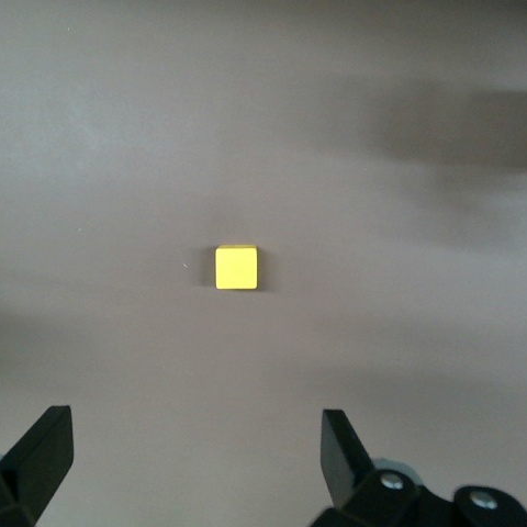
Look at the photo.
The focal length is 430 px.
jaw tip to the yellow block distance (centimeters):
36.0
